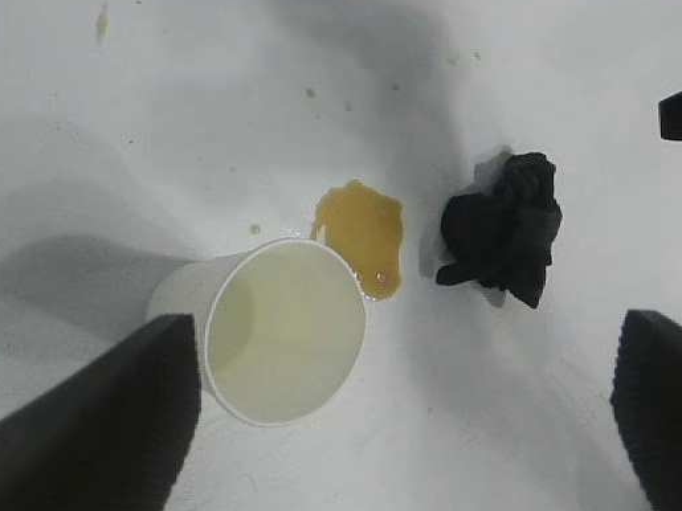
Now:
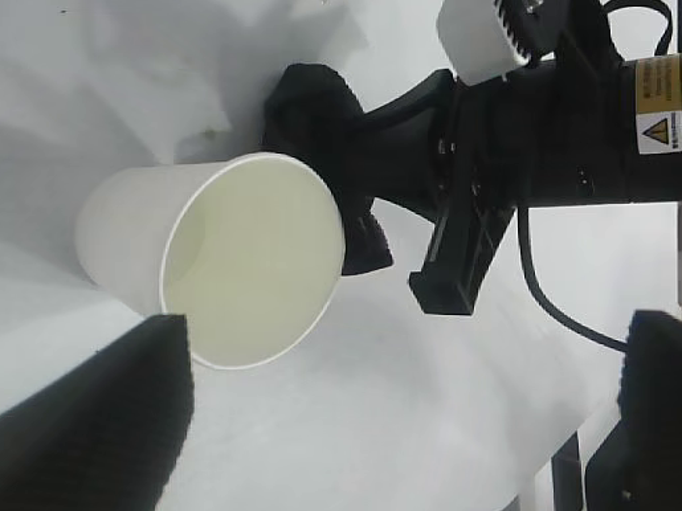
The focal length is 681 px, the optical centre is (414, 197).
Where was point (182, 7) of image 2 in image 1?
[228, 126]
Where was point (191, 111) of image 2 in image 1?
[239, 211]
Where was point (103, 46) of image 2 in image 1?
[165, 165]
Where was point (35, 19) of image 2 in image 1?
[110, 149]
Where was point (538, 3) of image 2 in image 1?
moved
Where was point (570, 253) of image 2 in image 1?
hidden
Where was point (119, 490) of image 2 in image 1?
on the gripper
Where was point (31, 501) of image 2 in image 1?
on the gripper
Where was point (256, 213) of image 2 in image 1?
[294, 292]
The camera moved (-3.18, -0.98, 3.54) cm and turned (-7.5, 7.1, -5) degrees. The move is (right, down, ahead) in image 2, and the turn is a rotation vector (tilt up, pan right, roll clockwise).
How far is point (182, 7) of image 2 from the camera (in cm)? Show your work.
Same point in image 1: (228, 126)
Lens distortion: small
With the camera's turn undone = (228, 126) rotated by (7.5, -7.1, 5) degrees = (139, 8)
Disparity in x = 139 - 182 = -43 px
Pixels from centre = 139 - 414 = -275 px
Depth = (focal length · move right - pixels from centre · move ahead) / disparity = (681 · (-3.18) - (-275) · 3.54) / (-43) = (-2165.58 - (-973.5)) / (-43) = -1192.08 / (-43) = 27.7 cm
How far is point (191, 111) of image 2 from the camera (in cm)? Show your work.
Same point in image 1: (239, 211)
Lens distortion: small
With the camera's turn undone = (239, 211) rotated by (7.5, -7.1, 5) degrees = (147, 100)
Disparity in x = 147 - 191 = -44 px
Pixels from centre = 147 - 414 = -267 px
Depth = (focal length · move right - pixels from centre · move ahead) / disparity = (681 · (-3.18) - (-267) · 3.54) / (-44) = (-2165.58 - (-945.18)) / (-44) = -1220.4 / (-44) = 27.7 cm
